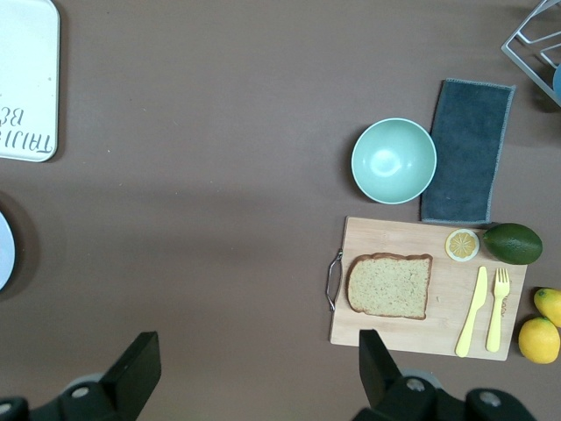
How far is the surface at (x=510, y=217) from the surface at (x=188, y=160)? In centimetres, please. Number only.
57.1
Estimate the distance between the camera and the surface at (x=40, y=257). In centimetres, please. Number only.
60.8
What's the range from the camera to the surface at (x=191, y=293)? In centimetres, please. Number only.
61.5
